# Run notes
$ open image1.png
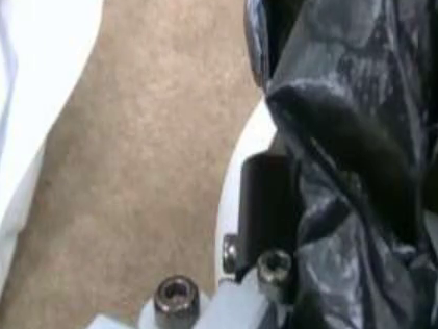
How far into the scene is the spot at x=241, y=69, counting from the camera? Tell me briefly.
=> Approximately 562 mm.
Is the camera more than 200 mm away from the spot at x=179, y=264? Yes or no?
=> yes
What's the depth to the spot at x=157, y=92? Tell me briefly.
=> Roughly 543 mm.
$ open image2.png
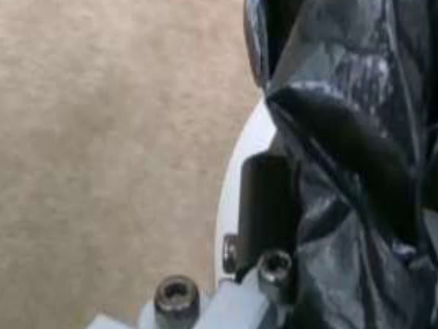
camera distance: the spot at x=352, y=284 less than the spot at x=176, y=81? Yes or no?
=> yes
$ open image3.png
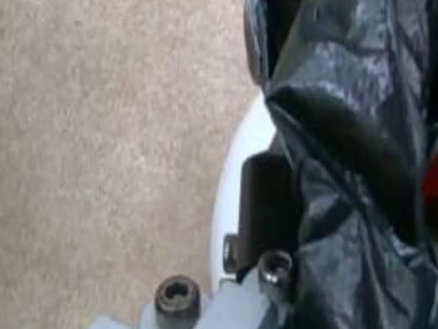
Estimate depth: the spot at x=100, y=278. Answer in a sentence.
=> It's 439 mm away.
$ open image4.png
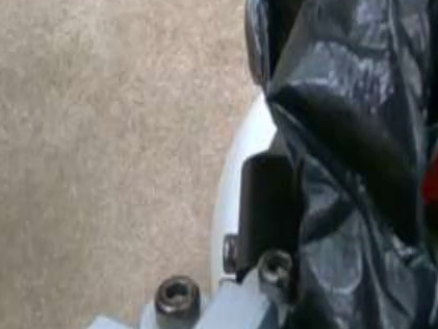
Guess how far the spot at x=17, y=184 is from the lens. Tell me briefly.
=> Approximately 452 mm.
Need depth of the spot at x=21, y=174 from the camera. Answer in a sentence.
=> It's roughly 456 mm from the lens.
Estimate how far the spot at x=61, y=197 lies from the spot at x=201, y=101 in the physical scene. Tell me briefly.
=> Around 155 mm, point to point.
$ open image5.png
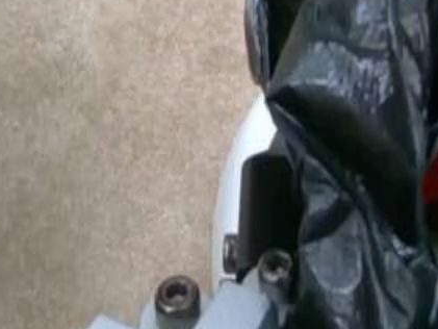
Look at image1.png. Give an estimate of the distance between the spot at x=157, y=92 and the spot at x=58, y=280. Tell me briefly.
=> Roughly 176 mm in a straight line.
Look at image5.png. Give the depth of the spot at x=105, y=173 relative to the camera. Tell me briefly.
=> 478 mm from the camera.
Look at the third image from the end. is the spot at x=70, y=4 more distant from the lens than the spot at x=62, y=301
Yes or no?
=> yes
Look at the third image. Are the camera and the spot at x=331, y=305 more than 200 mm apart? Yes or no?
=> no
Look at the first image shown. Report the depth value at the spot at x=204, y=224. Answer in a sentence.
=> That's 480 mm.
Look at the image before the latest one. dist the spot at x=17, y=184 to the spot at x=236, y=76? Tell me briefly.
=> Roughly 231 mm.
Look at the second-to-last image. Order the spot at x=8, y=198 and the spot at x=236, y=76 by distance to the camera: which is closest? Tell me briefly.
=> The spot at x=8, y=198, it seems.
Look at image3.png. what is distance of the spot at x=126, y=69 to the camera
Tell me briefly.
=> Maybe 500 mm.
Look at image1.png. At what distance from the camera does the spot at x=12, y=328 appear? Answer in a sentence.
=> It's roughly 435 mm from the lens.
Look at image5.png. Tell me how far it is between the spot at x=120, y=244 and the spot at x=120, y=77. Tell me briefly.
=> 132 mm or so.
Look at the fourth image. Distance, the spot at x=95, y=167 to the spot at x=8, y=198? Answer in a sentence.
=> It's about 73 mm.
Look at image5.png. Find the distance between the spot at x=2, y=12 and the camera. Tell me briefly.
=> About 509 mm from the camera.
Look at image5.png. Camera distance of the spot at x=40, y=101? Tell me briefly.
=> Close to 486 mm.
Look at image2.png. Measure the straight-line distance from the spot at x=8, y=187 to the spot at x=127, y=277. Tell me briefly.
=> 110 mm
